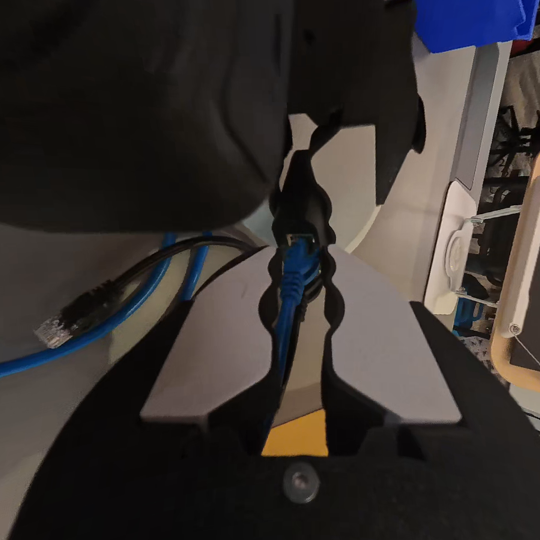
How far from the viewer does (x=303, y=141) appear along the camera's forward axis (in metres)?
0.250

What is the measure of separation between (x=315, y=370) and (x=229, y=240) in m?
0.181

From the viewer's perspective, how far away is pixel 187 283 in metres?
0.204

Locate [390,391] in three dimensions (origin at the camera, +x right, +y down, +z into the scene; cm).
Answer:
(2.7, 2.7, 6.5)

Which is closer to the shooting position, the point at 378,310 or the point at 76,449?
the point at 76,449

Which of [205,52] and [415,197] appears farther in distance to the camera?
[415,197]

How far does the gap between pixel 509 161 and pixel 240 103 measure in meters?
3.317

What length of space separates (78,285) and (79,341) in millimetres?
29

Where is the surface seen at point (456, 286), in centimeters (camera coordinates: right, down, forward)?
(36.4, 3.1, 54.9)

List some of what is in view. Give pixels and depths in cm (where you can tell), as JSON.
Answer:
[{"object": "blue plug", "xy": [295, 265], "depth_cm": 13.0}, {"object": "loose black plug", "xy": [72, 318], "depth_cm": 16.3}, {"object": "blue cord", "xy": [96, 333]}, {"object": "switch", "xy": [297, 220], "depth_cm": 13.5}, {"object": "tabletop", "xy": [2, 263], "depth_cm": 15.2}]

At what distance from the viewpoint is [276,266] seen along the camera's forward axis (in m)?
0.115

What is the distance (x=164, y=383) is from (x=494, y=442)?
7.0 cm

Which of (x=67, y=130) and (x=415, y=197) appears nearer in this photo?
(x=67, y=130)

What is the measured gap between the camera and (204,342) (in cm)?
8.2

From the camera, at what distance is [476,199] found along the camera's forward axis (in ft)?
1.840

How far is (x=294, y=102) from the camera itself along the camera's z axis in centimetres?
10.3

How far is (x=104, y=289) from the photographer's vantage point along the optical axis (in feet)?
0.563

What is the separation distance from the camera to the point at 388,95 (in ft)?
0.318
